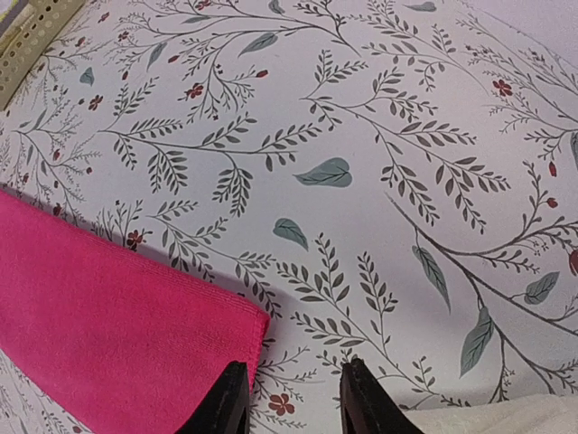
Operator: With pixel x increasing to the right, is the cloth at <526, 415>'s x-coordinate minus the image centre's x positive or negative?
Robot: positive
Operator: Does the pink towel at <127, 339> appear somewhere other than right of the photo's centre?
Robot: yes
